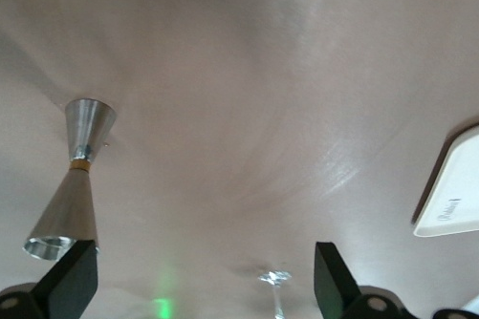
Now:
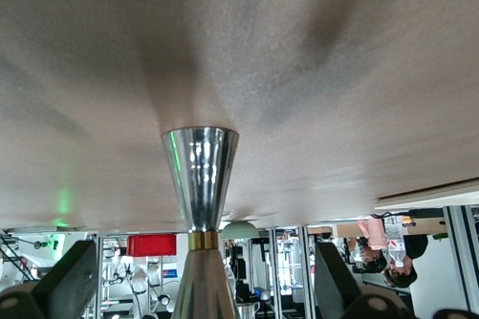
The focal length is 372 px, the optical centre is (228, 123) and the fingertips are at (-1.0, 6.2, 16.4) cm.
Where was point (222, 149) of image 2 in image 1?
[98, 113]
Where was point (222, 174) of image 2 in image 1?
[97, 127]
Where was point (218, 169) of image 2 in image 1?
[92, 122]
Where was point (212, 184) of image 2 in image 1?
[85, 129]
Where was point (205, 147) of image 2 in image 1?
[80, 107]
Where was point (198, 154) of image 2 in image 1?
[75, 111]
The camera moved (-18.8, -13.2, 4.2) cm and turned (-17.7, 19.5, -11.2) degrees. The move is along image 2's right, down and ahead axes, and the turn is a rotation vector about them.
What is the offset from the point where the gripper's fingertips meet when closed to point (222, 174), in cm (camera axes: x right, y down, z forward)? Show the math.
Match in image 1: (97, 127)
Lens distortion: small
Without the rotation = (97, 127) rotated by (17.7, -19.5, 11.2) degrees = (-72, -53)
Parallax in x = -72 - 222 = -294 px
Pixels from centre = -72 - 228 = -300 px
Depth = (focal length * move right - pixels from centre * move ahead) / parallax = (372 * (-18.8) - (-300) * 4.2) / (-294) = (-6993.6 - (-1260)) / (-294) = -5733.6 / (-294) = 19.5 cm
Right of the camera = (x - centre x) * depth / focal length = (222 - 228) * 19.5 / 372 = -0.3 cm
Down from the camera = (y - centre y) * depth / focal length = (174 - 123) * 19.5 / 372 = 2.7 cm
From the fingertips = (right, down, depth) - fingertips = (-0.3, 2.7, 19.5) - (-1.0, 6.2, 16.4) = (0.7, -3.5, 3.1) cm
Between the fingers? no
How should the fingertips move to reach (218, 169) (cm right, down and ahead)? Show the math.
Match in image 1: (92, 122)
Lens distortion: small
Without the rotation = (92, 122) rotated by (17.7, -19.5, 11.2) degrees = (-80, -62)
Parallax in x = -80 - 218 = -298 px
Pixels from centre = -80 - 228 = -308 px
Depth = (focal length * move right - pixels from centre * move ahead) / parallax = (372 * (-18.8) - (-308) * 4.2) / (-298) = (-6993.6 - (-1293.6)) / (-298) = -5700 / (-298) = 19.1 cm
Right of the camera = (x - centre x) * depth / focal length = (218 - 228) * 19.1 / 372 = -0.5 cm
Down from the camera = (y - centre y) * depth / focal length = (169 - 123) * 19.1 / 372 = 2.4 cm
From the fingertips = (right, down, depth) - fingertips = (-0.5, 2.4, 19.1) - (-1.0, 6.2, 16.4) = (0.5, -3.8, 2.7) cm
Between the fingers? no
